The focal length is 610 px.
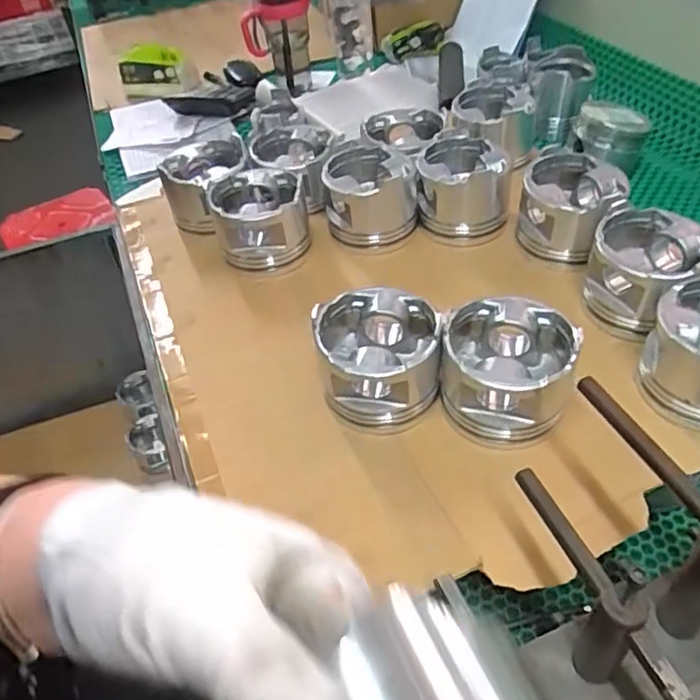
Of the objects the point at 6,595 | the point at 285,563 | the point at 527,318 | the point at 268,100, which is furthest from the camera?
the point at 268,100

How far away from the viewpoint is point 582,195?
65.2 cm

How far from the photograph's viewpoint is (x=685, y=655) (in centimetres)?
35.3

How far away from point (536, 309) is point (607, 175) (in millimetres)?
234

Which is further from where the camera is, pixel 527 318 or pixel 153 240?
pixel 153 240

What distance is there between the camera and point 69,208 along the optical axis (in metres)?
1.637

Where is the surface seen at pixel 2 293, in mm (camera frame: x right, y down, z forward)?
(-645, -105, 1136)

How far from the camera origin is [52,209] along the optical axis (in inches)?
64.32

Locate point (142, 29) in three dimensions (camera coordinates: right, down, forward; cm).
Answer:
(-51.7, -79.8, 151.7)

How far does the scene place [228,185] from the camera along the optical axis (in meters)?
0.681

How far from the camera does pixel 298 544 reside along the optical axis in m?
0.187

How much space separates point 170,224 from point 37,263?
49.4cm

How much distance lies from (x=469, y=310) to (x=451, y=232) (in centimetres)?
20.1

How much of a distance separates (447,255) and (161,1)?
5.401 ft

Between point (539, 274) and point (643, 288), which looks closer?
point (643, 288)

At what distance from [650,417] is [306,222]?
0.417m

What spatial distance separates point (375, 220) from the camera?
0.658 m

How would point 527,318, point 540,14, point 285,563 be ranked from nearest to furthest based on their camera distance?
point 285,563 < point 527,318 < point 540,14

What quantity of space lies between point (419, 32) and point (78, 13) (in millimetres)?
1176

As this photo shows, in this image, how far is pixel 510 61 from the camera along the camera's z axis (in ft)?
3.530

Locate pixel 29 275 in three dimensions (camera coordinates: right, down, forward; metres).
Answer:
(-0.593, -0.139, 1.132)

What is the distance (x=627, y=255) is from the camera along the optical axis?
53.3cm
